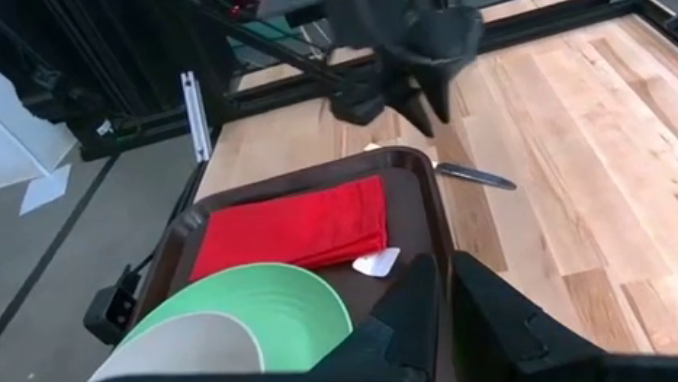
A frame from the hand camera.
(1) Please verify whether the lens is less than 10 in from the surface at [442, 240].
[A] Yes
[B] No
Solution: B
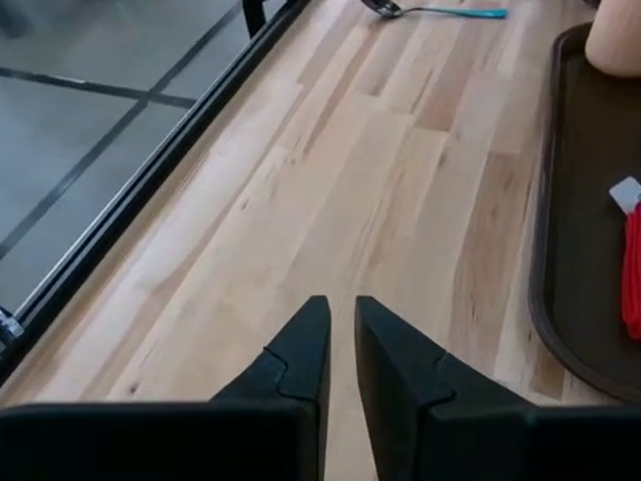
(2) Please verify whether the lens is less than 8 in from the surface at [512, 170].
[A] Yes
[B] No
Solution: B
